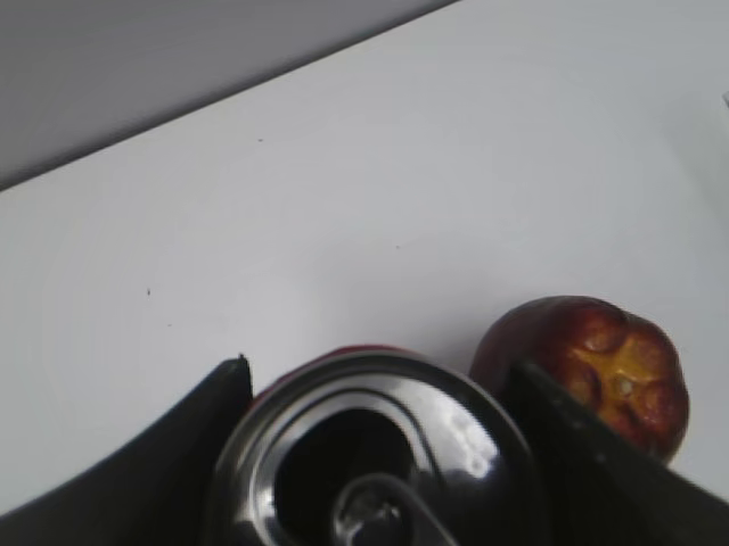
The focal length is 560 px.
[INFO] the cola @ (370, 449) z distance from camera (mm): 101
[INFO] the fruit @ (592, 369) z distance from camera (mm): 172
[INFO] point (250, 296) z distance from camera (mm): 257
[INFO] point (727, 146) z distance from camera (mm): 274
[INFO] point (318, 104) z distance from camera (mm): 283
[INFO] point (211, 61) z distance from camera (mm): 260
